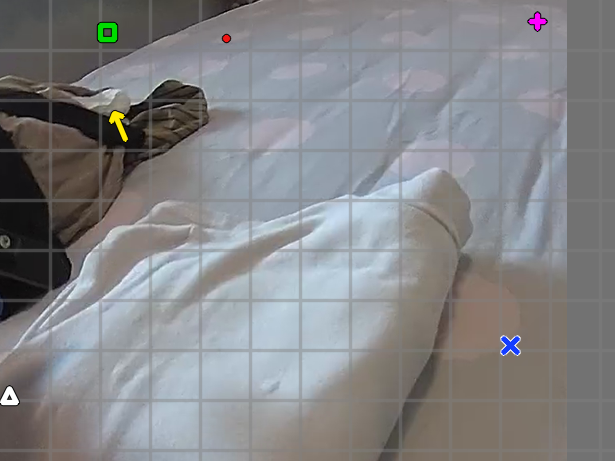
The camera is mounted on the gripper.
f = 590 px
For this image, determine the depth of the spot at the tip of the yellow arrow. Approximately 23.2in
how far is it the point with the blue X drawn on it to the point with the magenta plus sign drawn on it Approximately 29.9in
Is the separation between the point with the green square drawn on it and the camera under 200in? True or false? True
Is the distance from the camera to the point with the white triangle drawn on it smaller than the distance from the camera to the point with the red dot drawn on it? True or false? True
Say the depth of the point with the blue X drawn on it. Approximately 11.3in
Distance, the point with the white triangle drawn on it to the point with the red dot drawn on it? Approximately 32.4in
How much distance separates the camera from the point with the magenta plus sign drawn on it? Approximately 33.9in
